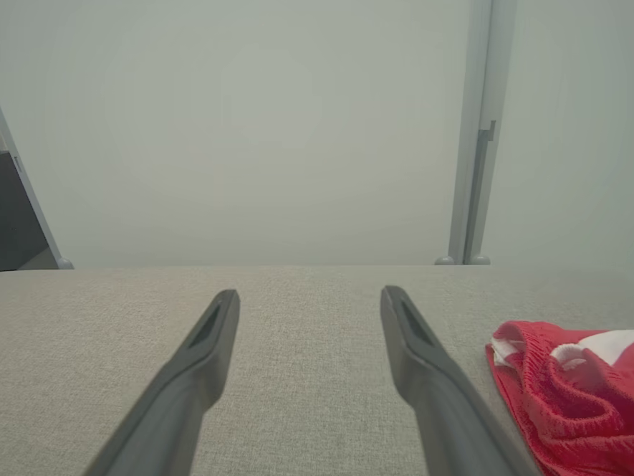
Question: Is the point at (359, 39) nearer to the camera than the point at (55, 192), or the other way round?
Answer: point at (359, 39)

Question: Which one's nearer, the point at (350, 325) or the point at (519, 18)?
Answer: point at (350, 325)

Question: How far is the point at (533, 140) away from the point at (350, 325) (cm)?
Answer: 53.3

Question: Could you estimate how far the point at (351, 107) is from the camera (cm)?
Answer: 65.6

Question: How far into the scene is the point at (602, 28), counting from the camera (cm)?
Answer: 56.1

Question: How far away does the point at (533, 140) sit from the point where this was shot (cm)?
Answer: 64.2

